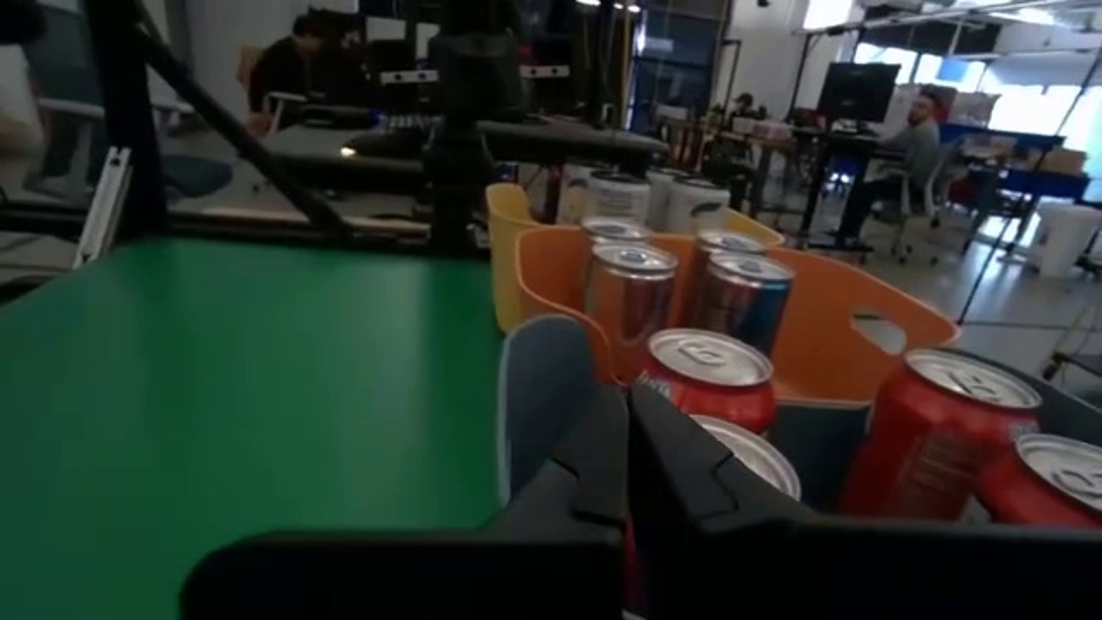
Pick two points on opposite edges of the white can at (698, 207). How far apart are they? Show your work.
True span ≈ 5.2 cm
Endpoints: (671, 203), (725, 212)
Span in pixels = √((725 - 671)² + (212 - 203)²) = 55 px
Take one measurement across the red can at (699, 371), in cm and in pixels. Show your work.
True span ≈ 5.4 cm
Endpoints: (650, 358), (773, 393)
Span in pixels = √((773 - 650)² + (393 - 358)²) = 128 px
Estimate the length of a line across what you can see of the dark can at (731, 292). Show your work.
True span ≈ 5.5 cm
Endpoints: (700, 281), (784, 312)
Span in pixels = √((784 - 700)² + (312 - 281)²) = 90 px
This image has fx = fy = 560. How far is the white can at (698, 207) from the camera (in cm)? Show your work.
Distance from the camera = focal length × true span / span in pixels = 560 × 5.2 / 55 = 52.9 cm
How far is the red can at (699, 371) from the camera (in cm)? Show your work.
Distance from the camera = focal length × true span / span in pixels = 560 × 5.4 / 128 = 23.6 cm
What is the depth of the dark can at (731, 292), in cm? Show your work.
Distance from the camera = focal length × true span / span in pixels = 560 × 5.5 / 90 = 34.2 cm
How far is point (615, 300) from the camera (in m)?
0.330
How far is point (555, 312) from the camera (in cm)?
29.4
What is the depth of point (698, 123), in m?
4.803
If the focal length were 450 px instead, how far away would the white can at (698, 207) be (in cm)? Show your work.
Distance from the camera = focal length × true span / span in pixels = 450 × 5.2 / 55 = 42.5 cm
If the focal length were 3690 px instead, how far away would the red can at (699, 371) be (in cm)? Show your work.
Distance from the camera = focal length × true span / span in pixels = 3690 × 5.4 / 128 = 155.7 cm
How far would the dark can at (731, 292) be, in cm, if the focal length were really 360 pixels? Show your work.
Distance from the camera = focal length × true span / span in pixels = 360 × 5.5 / 90 = 22.0 cm
